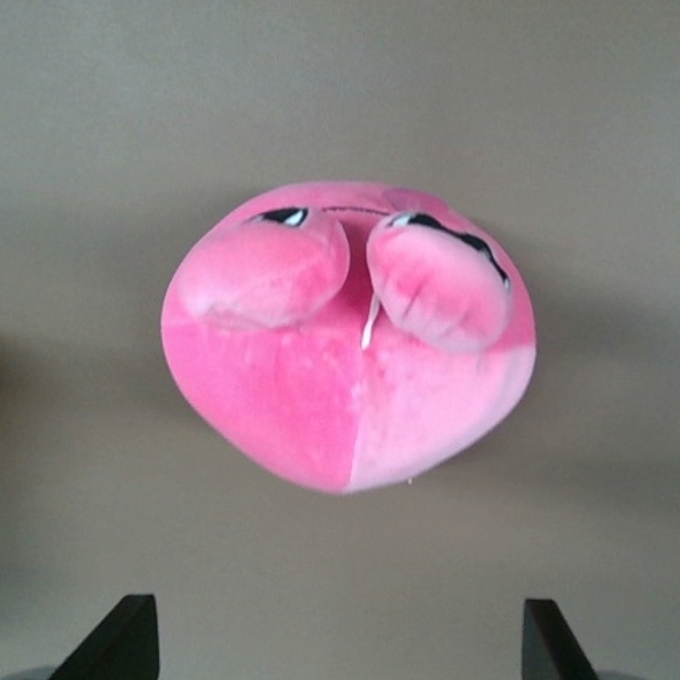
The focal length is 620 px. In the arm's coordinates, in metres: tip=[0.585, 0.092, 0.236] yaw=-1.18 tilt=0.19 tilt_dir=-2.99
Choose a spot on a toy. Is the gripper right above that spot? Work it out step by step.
Toy: pixel (349, 325)
Going straight down, the gripper lands at: (371, 454)
Gap right in the picture: about -0.006 m
Gap up in the picture: about 0.058 m
Picture right, in the arm's axes = (cos(yaw), sin(yaw)) = (cos(-1.18), sin(-1.18)) = (0.381, -0.925)
Picture up, in the arm's axes = (-sin(yaw), cos(yaw)) = (0.925, 0.381)
Move = gap right * picture right + gap up * picture up = -0.006 * (0.381, -0.925) + 0.058 * (0.925, 0.381) = (0.051, 0.028) m
New position = tip + move = (0.585, 0.092) + (0.051, 0.028) = (0.636, 0.120) m
Distance to move = sqrt(0.051^2 + 0.028^2) = 0.058 m
Lined up (within 0.02 m)? 0.058 >= 0.02, so no
